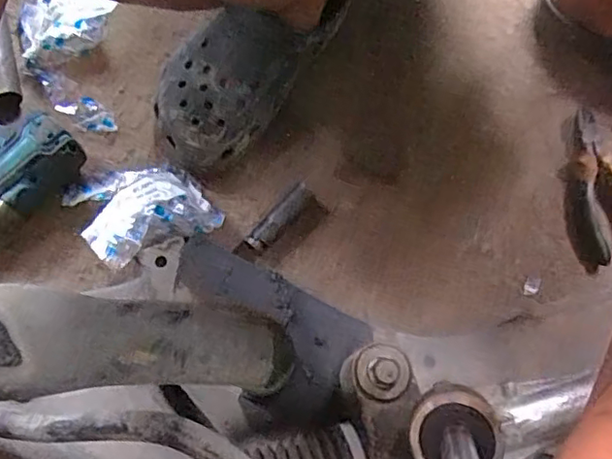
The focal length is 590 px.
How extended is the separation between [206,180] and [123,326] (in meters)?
0.271

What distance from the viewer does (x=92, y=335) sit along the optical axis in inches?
11.45

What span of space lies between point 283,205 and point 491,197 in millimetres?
208

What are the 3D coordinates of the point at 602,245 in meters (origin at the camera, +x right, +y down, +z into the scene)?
(0.280, 0.015, 0.571)

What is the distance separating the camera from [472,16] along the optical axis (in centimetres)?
63.5

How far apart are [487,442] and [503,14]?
0.468 meters

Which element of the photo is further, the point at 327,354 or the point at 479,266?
the point at 479,266

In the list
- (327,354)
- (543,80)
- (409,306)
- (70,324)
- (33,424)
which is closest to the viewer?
(70,324)

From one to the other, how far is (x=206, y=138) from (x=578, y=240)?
366mm

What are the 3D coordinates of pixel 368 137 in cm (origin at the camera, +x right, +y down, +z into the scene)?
(6.1, -9.3, 59.1)

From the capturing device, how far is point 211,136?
1.741 ft

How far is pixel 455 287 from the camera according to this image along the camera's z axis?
55.8 cm

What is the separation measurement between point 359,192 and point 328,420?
0.222 metres

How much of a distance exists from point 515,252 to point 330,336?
21.6 cm

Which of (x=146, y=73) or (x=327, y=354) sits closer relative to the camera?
(x=327, y=354)

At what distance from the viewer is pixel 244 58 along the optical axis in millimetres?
534

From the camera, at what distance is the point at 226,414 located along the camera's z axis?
0.436m

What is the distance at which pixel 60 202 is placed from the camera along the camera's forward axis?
1.733ft

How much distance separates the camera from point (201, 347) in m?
0.307

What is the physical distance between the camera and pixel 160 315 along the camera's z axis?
29.8 centimetres

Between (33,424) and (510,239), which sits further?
(510,239)

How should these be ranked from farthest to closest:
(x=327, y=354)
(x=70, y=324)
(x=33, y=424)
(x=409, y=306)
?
1. (x=409, y=306)
2. (x=327, y=354)
3. (x=33, y=424)
4. (x=70, y=324)

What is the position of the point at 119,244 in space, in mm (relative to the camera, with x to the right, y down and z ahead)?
(-154, 12, 474)
